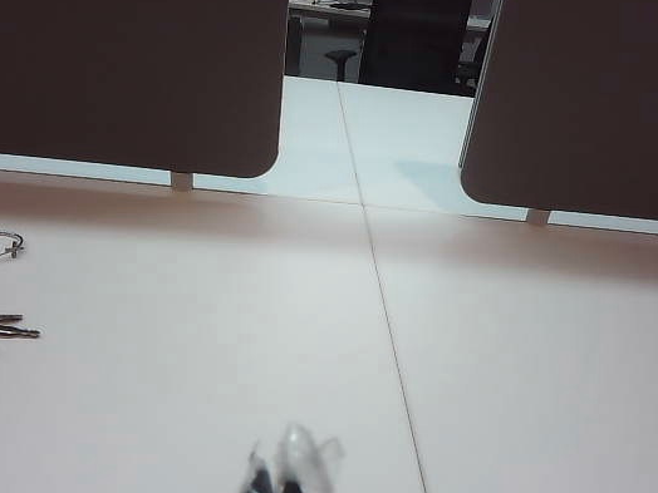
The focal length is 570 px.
Tell me the distance between the camera and the spot at (396, 326). (in metres) Tell me briefly.
0.429 m or so.
Tell me the distance between the camera and the spot at (107, 453). (in metres) Tell me briefly.
0.291 m or so.
Tell me the distance between the camera and the spot at (442, 139). (in metres) Tell me briefly.
0.939 m or so.
